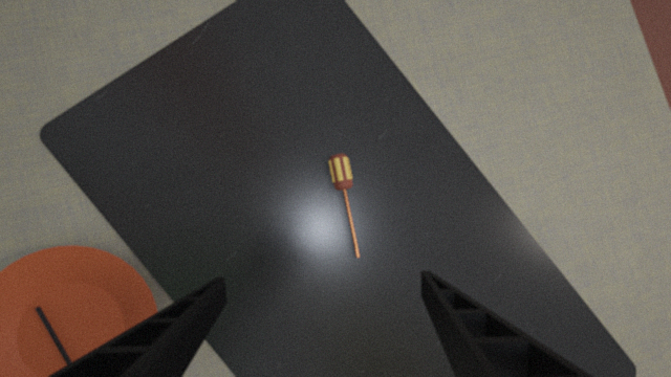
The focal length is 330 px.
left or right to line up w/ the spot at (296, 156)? Left
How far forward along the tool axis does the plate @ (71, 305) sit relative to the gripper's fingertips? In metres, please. Approximately 0.183 metres
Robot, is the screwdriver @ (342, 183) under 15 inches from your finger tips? Yes
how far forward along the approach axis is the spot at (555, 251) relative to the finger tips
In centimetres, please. Approximately 28.8 centimetres
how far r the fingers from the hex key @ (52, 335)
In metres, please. Approximately 0.357 metres
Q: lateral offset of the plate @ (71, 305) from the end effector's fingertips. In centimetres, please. 27.0 centimetres to the left
